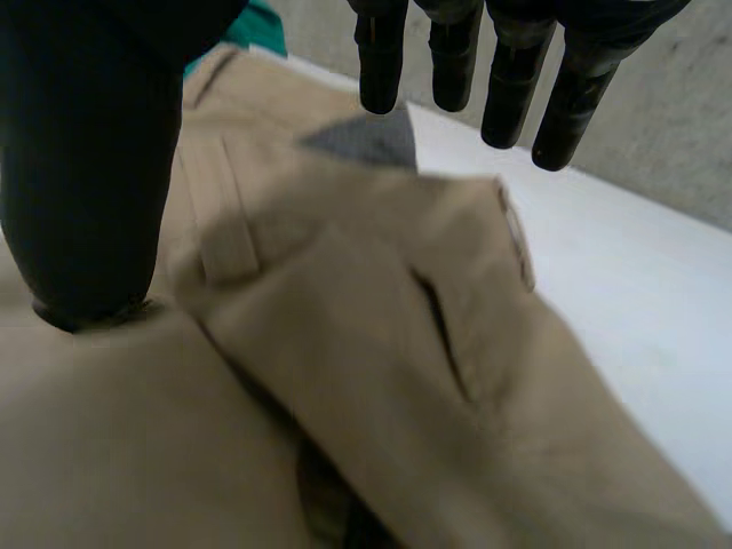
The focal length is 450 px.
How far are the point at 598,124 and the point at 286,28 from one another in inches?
20.36

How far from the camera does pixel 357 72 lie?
69.8 cm

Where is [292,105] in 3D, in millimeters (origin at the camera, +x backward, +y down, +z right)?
(-261, -96, -41)

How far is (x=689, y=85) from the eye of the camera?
0.47 m

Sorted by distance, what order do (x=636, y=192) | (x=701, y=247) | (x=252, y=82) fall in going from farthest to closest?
(x=636, y=192)
(x=701, y=247)
(x=252, y=82)

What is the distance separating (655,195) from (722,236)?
8.1 centimetres

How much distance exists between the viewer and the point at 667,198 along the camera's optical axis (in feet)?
1.69

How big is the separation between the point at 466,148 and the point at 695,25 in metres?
0.25

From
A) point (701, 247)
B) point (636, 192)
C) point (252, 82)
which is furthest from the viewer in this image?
point (636, 192)

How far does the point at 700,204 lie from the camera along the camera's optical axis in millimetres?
498

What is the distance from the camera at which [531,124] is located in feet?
1.89

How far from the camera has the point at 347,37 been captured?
689 mm

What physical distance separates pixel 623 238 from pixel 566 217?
51 mm

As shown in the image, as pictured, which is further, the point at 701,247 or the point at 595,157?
the point at 595,157

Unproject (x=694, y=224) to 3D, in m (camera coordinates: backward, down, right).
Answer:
(-0.482, -0.050, 0.359)

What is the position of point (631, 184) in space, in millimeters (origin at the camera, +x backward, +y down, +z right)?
(-530, -102, 320)

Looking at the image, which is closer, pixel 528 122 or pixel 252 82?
pixel 252 82

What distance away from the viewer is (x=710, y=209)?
0.49 m

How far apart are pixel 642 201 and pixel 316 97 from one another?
0.42 m

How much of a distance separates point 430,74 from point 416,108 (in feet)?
0.16

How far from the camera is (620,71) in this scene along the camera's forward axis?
0.50 m

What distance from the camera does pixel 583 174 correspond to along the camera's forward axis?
54.9 centimetres
